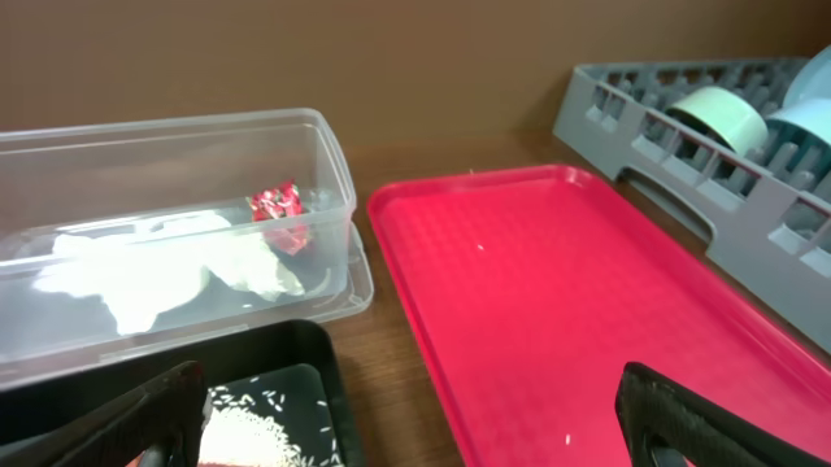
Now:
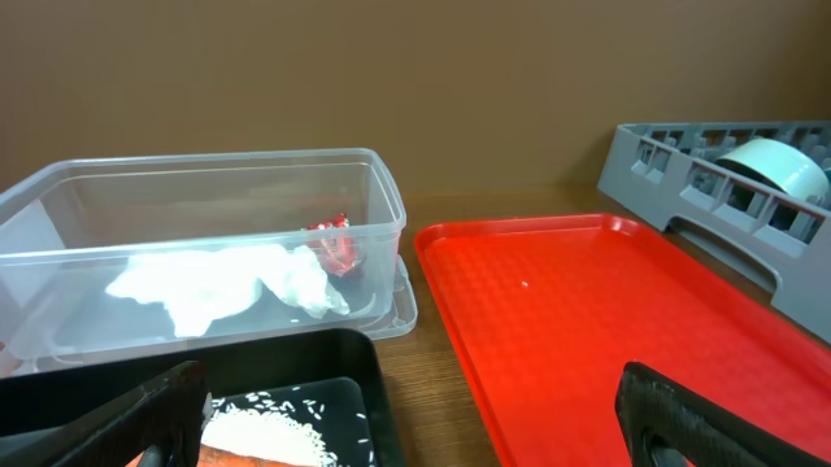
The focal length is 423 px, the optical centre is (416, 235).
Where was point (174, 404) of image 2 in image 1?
on the gripper
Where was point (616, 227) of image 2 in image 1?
[570, 179]
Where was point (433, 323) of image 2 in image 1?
[390, 297]
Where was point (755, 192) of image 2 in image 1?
[700, 145]
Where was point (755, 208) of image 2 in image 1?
[699, 160]
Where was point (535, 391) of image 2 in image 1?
[490, 362]
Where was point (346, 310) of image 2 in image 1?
[300, 291]
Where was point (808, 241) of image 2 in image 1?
[745, 195]
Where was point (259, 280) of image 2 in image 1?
[205, 268]
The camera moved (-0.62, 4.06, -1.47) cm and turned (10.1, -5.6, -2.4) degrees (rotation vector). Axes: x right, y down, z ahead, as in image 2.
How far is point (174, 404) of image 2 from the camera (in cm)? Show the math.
Match in image 1: it moves with the camera, so can't triangulate
Depth ≈ 8.2 cm
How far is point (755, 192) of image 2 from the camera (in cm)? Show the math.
Match in image 1: (700, 145)
Lens distortion: small
Corrected for the turn = (700, 145) rotated by (-10.1, 5.6, 2.4) degrees = (760, 231)
Parallax in y = 231 - 192 = 39 px
Pixels from centre = 231 - 235 = -4 px
Depth = (focal length · move down - pixels from centre · move ahead) / parallax = (423 · 4.06 - (-4) · (-1.47)) / 39 = (1717.38 - 5.88) / 39 = 1711.5 / 39 = 43.9 cm
